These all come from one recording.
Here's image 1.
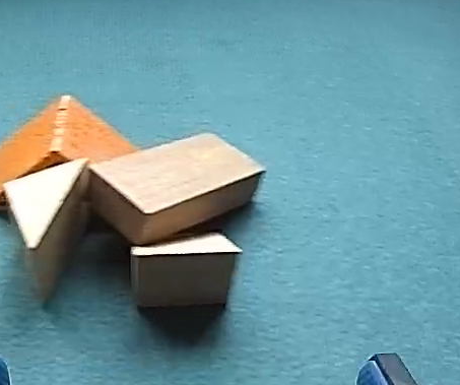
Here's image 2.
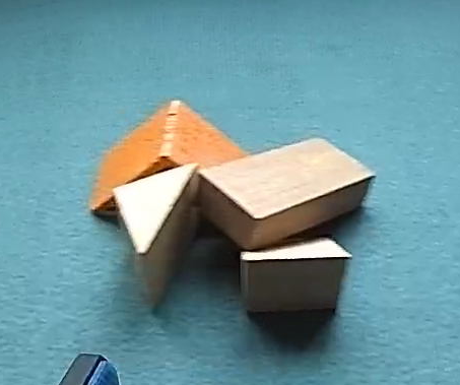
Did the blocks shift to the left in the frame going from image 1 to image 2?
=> no
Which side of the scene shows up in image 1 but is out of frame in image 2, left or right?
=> right
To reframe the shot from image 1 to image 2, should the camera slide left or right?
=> left
